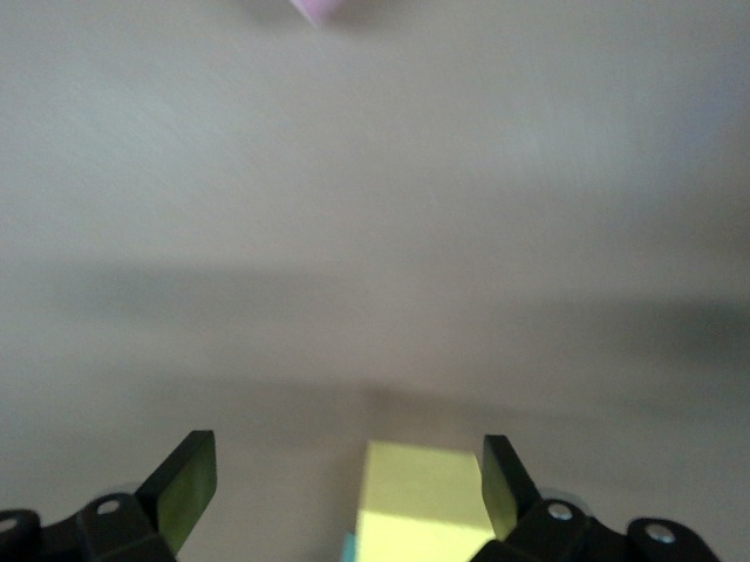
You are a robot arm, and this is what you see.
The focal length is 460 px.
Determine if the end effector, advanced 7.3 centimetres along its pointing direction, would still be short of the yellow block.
no
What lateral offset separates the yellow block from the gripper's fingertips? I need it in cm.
2.7 centimetres to the right
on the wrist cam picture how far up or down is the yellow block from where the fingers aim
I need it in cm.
4.0 centimetres down
